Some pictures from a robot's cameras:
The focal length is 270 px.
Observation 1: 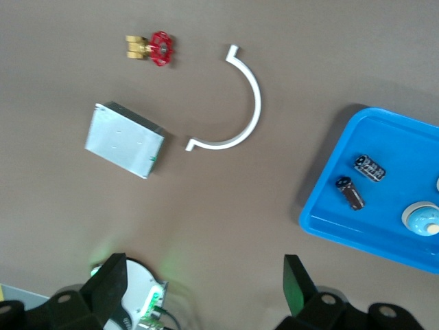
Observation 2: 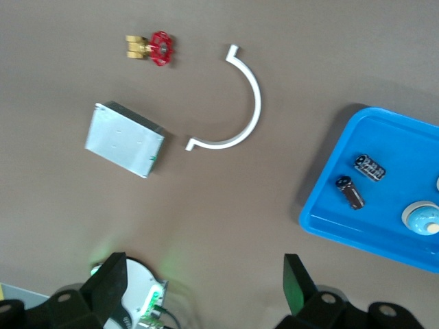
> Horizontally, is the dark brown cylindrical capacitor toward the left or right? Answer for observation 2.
Right.
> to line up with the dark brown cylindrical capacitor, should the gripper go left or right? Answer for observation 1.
Right.
